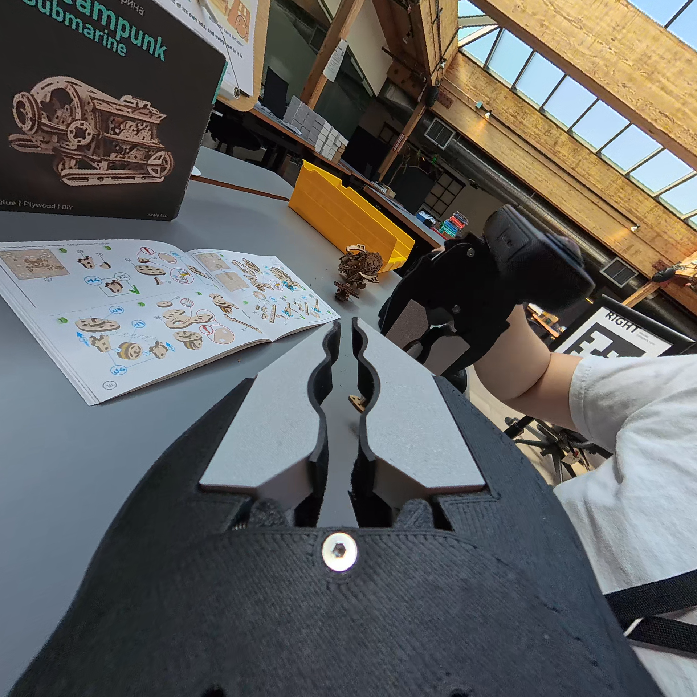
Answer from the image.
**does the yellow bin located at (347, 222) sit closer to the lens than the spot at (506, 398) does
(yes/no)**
No

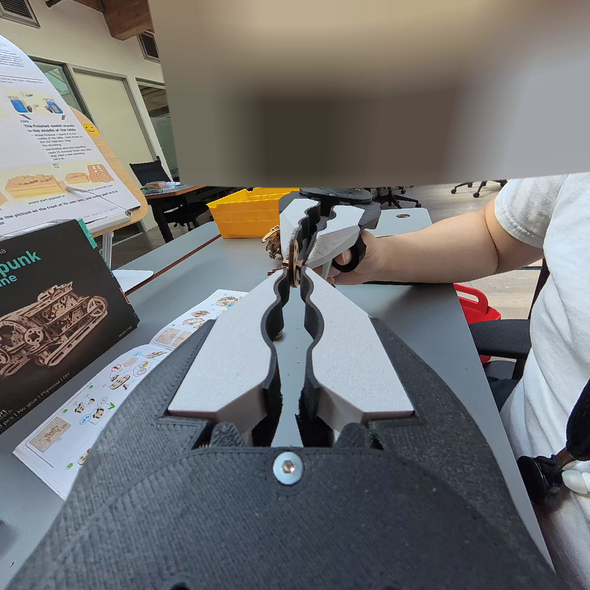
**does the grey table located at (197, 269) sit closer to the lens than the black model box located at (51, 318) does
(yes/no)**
No

